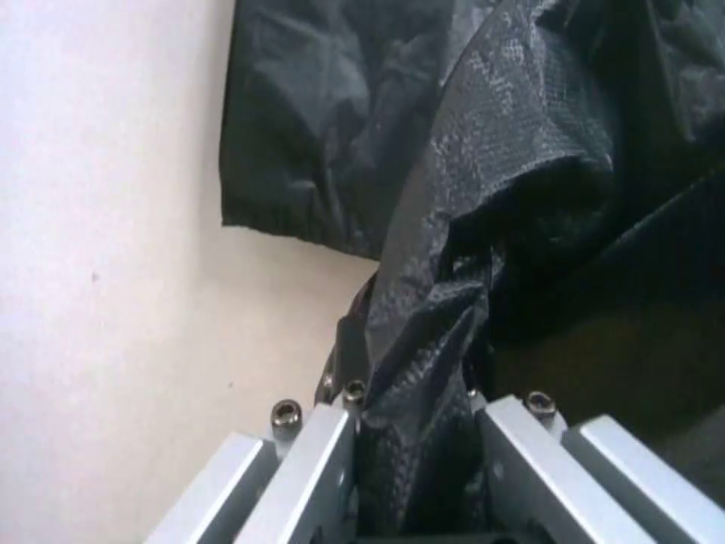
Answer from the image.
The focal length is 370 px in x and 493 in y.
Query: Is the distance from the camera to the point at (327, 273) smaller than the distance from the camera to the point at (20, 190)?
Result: No.
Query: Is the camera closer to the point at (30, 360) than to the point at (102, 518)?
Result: Yes.
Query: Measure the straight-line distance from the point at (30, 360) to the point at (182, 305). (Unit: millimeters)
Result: 145 millimeters.
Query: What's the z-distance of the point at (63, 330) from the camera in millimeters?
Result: 359 millimeters.
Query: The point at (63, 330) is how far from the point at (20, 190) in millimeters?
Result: 109 millimeters.
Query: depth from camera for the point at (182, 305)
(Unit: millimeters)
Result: 391 millimeters.
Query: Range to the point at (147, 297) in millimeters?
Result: 375 millimeters.
